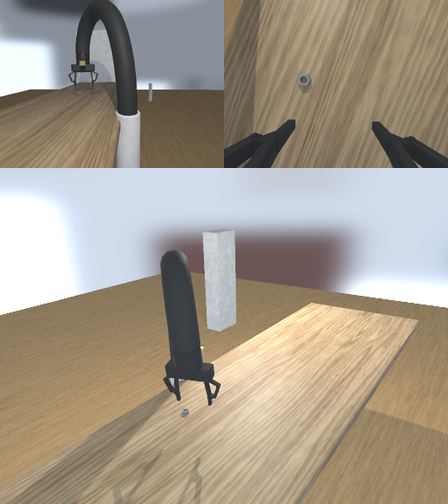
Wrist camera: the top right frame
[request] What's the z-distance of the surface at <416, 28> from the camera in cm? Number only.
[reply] 18.9
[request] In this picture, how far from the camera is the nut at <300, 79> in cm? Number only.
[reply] 18.0
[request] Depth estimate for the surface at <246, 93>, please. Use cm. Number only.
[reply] 18.6
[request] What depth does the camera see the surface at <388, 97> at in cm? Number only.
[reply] 19.1
